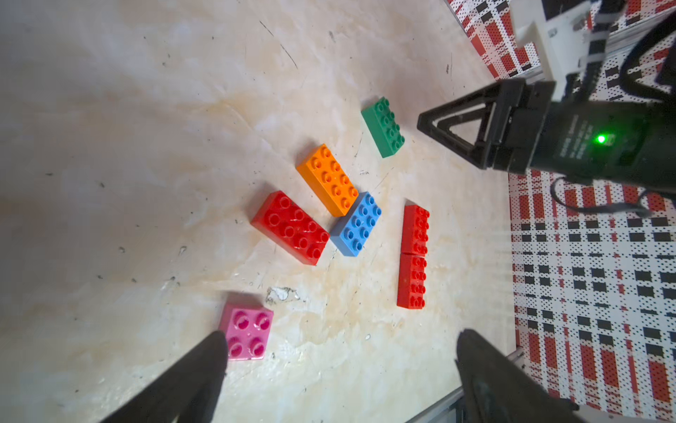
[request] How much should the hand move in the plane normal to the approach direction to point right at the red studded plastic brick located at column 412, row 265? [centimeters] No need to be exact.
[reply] right: 9 centimeters, then down: 11 centimeters
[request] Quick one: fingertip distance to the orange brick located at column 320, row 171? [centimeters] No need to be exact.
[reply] 16 centimeters
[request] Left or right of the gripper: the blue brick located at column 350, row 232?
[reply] right
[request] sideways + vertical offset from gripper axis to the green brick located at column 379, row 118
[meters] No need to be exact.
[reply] right: 0.05 meters, then up: 0.05 meters
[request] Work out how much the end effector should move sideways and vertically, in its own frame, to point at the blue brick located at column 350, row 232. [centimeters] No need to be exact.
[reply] right: 1 centimeter, then down: 4 centimeters
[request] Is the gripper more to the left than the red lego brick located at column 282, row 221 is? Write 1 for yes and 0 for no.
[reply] 0
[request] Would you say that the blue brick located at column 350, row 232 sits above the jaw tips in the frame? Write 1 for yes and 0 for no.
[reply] 1
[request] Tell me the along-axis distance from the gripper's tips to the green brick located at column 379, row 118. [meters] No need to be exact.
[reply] 0.25 meters
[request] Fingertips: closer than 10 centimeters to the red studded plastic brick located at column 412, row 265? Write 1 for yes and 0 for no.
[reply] 0
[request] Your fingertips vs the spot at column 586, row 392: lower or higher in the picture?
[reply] higher
